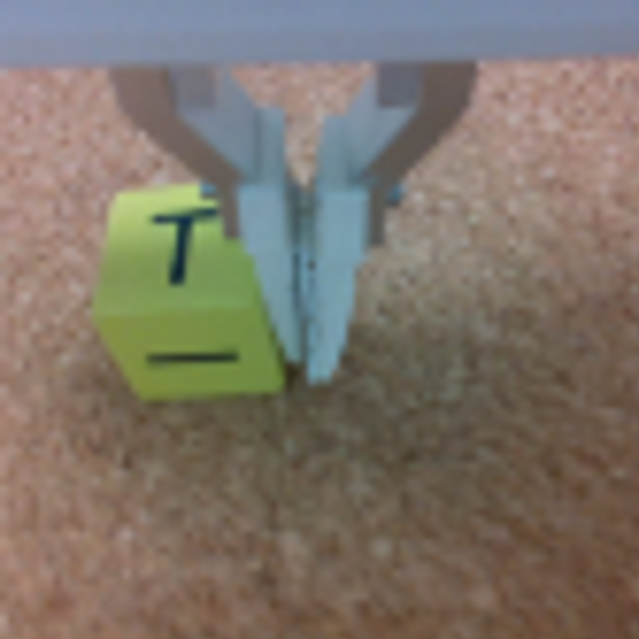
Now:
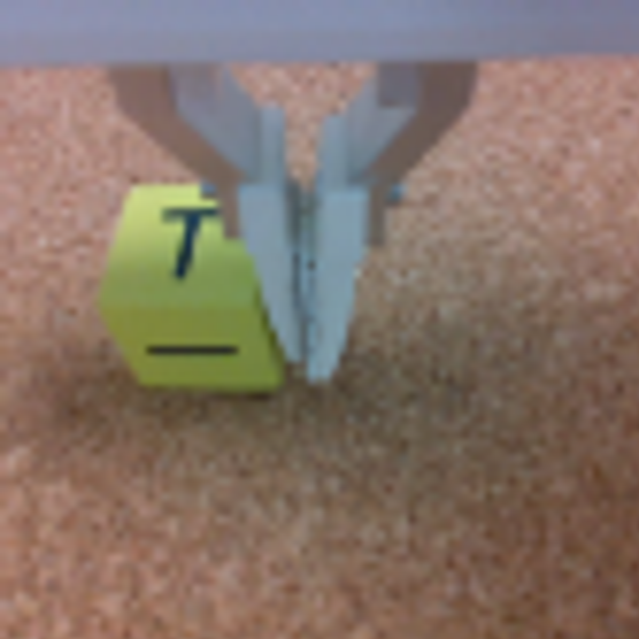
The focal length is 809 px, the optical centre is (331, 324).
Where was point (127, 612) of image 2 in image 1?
out of view
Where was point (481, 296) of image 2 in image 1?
[5, 312]
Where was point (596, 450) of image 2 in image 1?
[43, 473]
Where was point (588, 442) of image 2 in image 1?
[39, 465]
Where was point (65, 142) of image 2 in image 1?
out of view
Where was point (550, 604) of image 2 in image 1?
out of view
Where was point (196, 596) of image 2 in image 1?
out of view
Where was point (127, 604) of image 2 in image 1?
out of view
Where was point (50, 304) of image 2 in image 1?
out of view
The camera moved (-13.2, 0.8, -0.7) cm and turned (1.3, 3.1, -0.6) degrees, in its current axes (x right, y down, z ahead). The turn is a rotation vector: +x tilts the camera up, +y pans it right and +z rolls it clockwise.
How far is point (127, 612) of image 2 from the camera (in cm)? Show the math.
In image 1: out of view, so can't triangulate
Depth by eye ≈ 16.3 cm
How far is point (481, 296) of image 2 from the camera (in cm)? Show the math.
In image 1: (5, 312)
Lens distortion: small
Without the rotation = (5, 312) rotated by (-1.3, -3.1, 0.6) degrees = (-47, 327)
Shift in x = -47 − 481 = -528 px
Pixels from centre = -47 − 331 = -378 px
Depth = (focal length × move right − pixels from centre × move ahead) / shift = (809 × (-13.2) − (-378) × (-0.7)) / (-528) = (-10678.8 − 264.6) / (-528) = -10943.4 / (-528) = 20.7 cm
